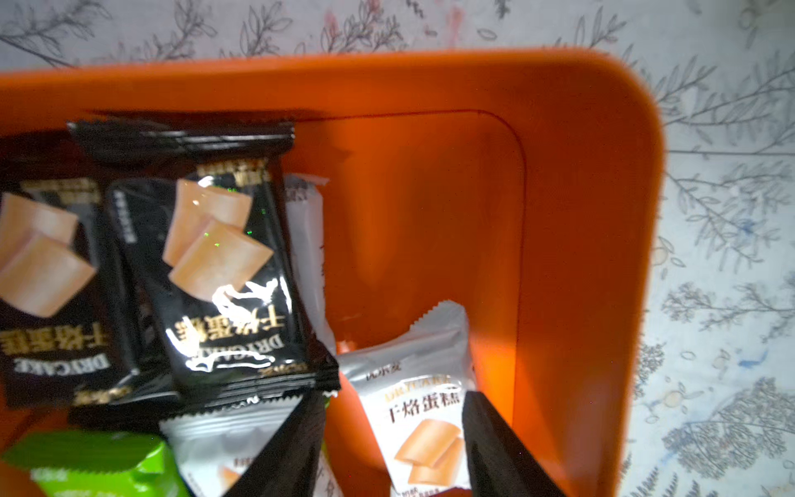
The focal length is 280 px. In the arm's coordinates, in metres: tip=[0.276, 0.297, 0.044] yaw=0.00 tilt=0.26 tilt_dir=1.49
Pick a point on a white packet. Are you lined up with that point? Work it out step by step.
White packet: at (423, 431)
Spot straight below the gripper: (394, 378)
Error right in the image ≈ 0.012 m
Error up in the image ≈ -0.021 m
Image right, in the arm's axes = (cos(yaw), sin(yaw)) = (cos(0.00), sin(0.00)) = (1.000, 0.000)
Image up, in the arm's axes = (-sin(yaw), cos(yaw)) = (0.000, 1.000)
Move = error right * image right + error up * image up = 0.012 * (1.000, 0.000) + (-0.021) * (0.000, 1.000) = (0.012, -0.021) m
New position = tip + move = (0.276, 0.297) + (0.012, -0.021) = (0.288, 0.276) m
Length of the move = sqrt(0.012^2 + (-0.021)^2) = 0.024 m
Lined up (within 0.02 m)? 0.024 >= 0.02, so no
